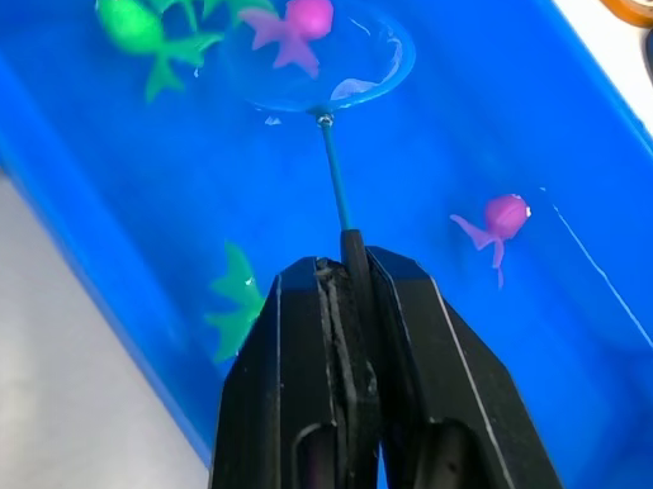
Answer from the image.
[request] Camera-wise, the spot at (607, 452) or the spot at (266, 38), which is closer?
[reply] the spot at (266, 38)
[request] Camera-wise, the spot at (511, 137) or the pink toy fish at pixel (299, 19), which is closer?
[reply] the pink toy fish at pixel (299, 19)
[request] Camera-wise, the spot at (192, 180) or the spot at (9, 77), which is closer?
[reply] the spot at (9, 77)
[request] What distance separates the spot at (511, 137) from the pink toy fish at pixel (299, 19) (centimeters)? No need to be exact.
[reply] about 10 cm
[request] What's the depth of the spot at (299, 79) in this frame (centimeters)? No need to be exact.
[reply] about 17 cm
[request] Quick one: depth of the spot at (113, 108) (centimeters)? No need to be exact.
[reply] about 16 cm
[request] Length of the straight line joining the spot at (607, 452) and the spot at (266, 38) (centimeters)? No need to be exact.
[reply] about 22 cm
